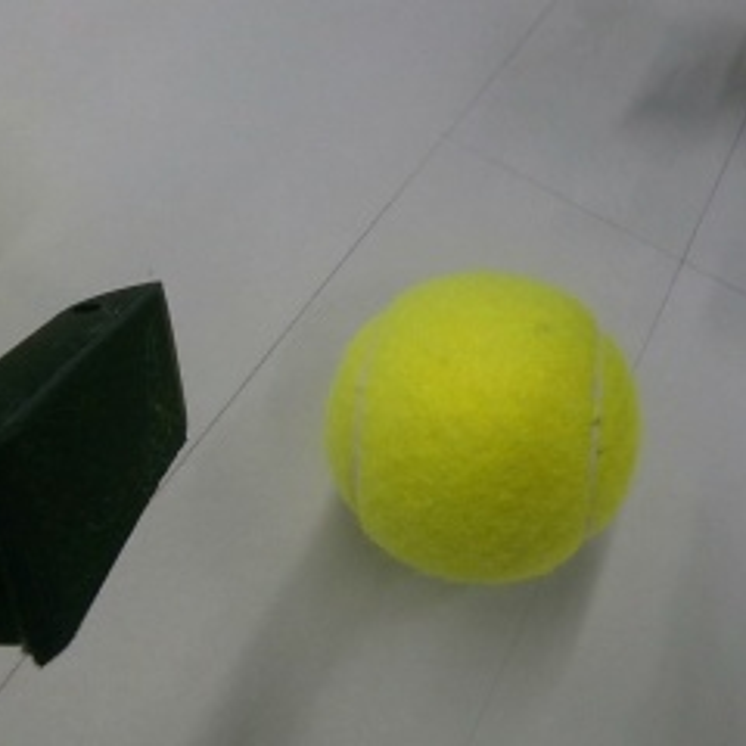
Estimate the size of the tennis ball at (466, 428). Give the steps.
Real size ≈ 6.2 cm
Edges: (327, 428), (638, 428)
Size in the image = 638 - 327 = 311 px
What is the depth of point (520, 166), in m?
0.237
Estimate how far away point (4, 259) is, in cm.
18.5
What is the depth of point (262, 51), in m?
0.242
